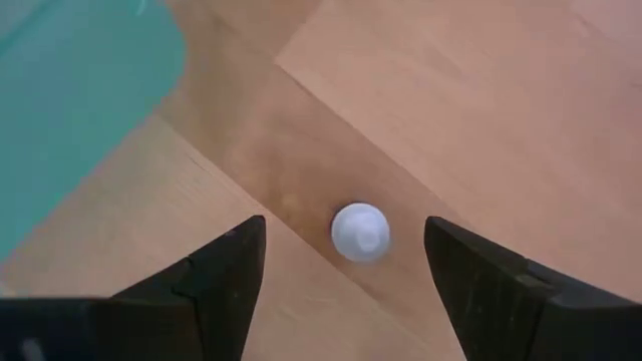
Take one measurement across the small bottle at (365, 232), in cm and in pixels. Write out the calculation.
Real span: about 2.2 cm
Opposite edges: (331, 232), (389, 232)
Apparent span = 389 - 331 = 58 px
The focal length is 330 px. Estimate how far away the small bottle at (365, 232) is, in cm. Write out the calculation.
Depth = focal length * real span / apparent span = 330 * 2.2 / 58 = 12.5 cm
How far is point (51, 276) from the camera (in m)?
0.14
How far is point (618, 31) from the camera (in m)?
0.14
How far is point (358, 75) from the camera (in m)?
0.14
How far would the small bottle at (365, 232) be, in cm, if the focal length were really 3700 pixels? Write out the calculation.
Depth = focal length * real span / apparent span = 3700 * 2.2 / 58 = 140.3 cm
